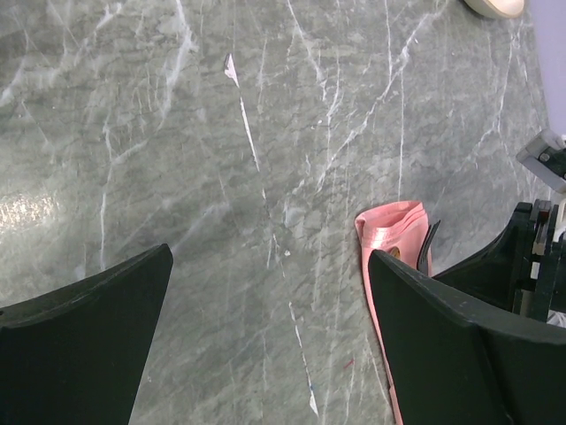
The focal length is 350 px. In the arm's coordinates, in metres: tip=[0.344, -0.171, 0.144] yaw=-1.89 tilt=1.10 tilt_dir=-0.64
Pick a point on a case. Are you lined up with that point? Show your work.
Case: pixel (389, 232)
Where the gripper would land, going straight down: (182, 255)
Gap right in the picture ≈ 0.191 m
Gap up in the picture ≈ 0.025 m
Picture right, in the arm's axes = (cos(yaw), sin(yaw)) = (cos(-1.89), sin(-1.89)) = (-0.314, -0.949)
Picture up, in the arm's axes = (-sin(yaw), cos(yaw)) = (0.949, -0.314)
Move = gap right · picture right + gap up · picture up = 0.191 · (-0.314, -0.949) + 0.025 · (0.949, -0.314) = (-0.036, -0.189) m
New position = tip + move = (0.344, -0.171) + (-0.036, -0.189) = (0.308, -0.360) m
Length of the move = √((-0.036)² + (-0.189)²) = 0.192 m
Lined up (within 0.02 m)? 0.192 ≥ 0.02, so no
